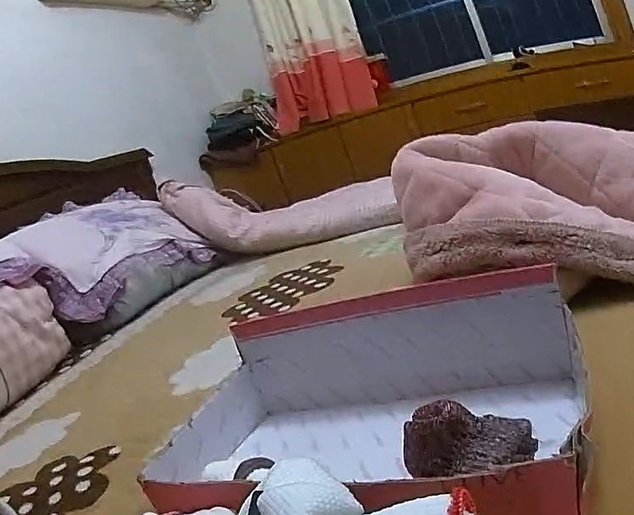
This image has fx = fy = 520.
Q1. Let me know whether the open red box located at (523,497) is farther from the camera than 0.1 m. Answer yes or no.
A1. yes

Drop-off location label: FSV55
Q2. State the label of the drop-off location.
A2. The drop-off location label is FSV55.

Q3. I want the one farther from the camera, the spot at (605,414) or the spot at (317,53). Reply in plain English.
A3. the spot at (317,53)

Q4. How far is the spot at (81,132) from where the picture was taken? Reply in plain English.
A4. 2.09 m from the camera.

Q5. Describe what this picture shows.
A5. An open cardboard box with a dark reddish-brown item inside sits on a patterned bed, with pillows, pink bedding, wooden cabinets and a curtained window behind it.

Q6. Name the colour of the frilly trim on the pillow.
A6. The frilly trim is purple.

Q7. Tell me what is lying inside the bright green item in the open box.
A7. The item in the open box is dark reddish-brown, not bright green.

